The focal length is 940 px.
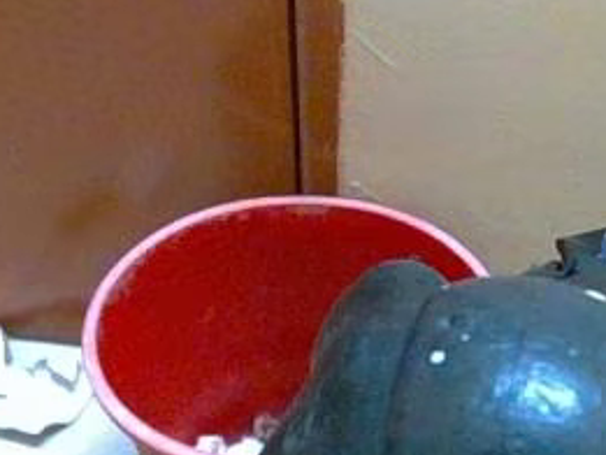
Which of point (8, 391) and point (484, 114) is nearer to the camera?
point (484, 114)

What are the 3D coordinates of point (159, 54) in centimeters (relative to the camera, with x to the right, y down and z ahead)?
(-11.3, -14.0, 78.4)

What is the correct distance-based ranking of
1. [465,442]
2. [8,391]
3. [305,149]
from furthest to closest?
1. [8,391]
2. [305,149]
3. [465,442]

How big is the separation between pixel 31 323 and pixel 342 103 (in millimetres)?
466

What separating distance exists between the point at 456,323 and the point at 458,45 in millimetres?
677

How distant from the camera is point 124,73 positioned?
0.803m

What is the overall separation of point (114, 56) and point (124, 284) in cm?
18.7

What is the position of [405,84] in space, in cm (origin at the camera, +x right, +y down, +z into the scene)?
(8.3, -11.4, 75.0)

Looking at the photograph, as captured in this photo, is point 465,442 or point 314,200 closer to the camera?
point 465,442

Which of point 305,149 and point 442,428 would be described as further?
point 305,149

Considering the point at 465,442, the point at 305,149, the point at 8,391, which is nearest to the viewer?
the point at 465,442

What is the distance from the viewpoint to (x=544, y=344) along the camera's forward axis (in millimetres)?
62

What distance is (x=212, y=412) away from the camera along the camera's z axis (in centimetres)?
88.8

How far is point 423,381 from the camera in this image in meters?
0.061

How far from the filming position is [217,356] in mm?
866

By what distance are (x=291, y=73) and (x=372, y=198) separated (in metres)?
0.138

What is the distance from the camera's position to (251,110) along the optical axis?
804 mm

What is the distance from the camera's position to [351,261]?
82.2cm

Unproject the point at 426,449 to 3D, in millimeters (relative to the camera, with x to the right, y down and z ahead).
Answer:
(8, 14, 58)

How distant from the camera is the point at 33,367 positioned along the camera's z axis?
1.036 m

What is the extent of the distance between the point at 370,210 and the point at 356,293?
0.714m

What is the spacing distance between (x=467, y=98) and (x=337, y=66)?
10.6 centimetres

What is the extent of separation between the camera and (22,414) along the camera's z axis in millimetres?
991
